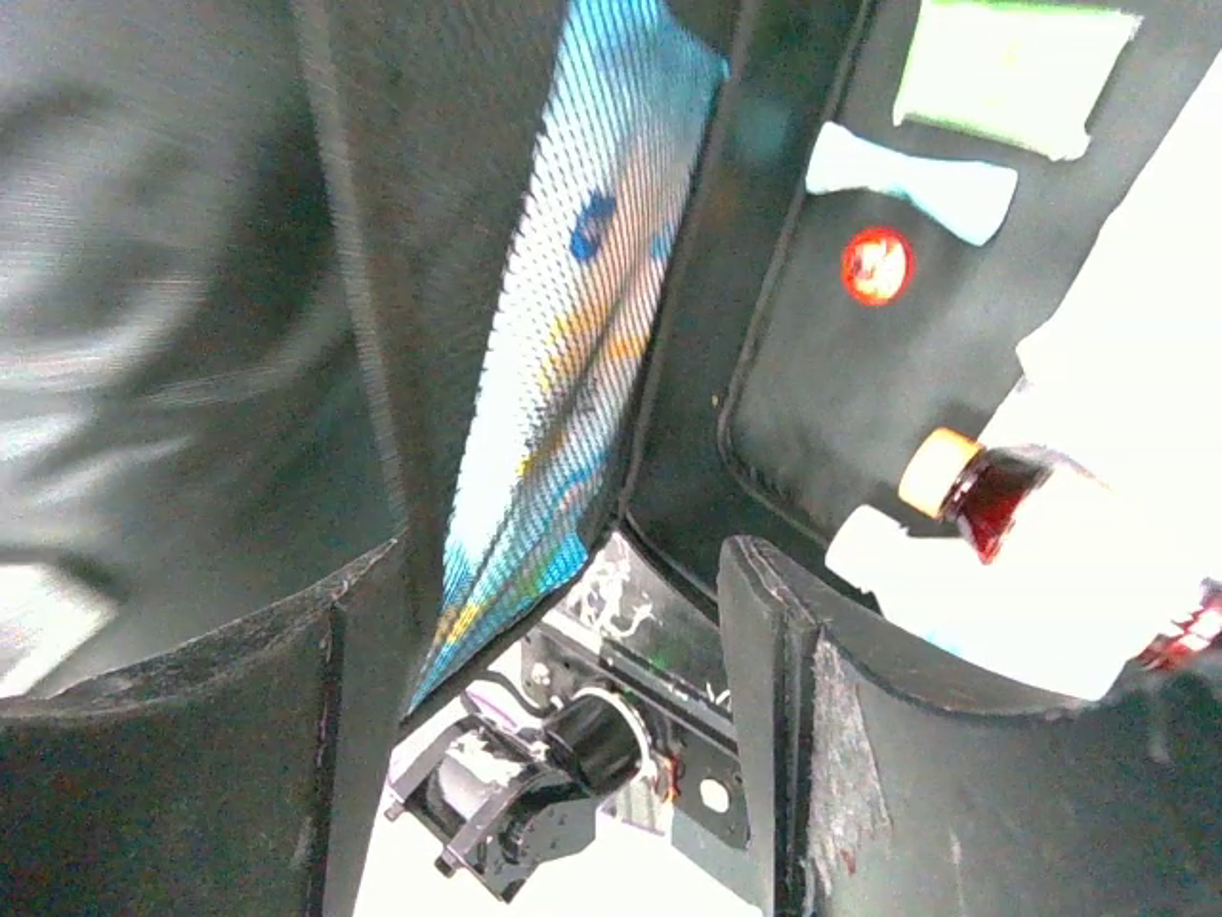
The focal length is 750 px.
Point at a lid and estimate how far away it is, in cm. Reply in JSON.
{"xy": [948, 449], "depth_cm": 25.8}
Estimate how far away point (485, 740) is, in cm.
40.3
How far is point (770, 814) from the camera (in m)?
0.109
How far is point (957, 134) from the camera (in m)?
0.256
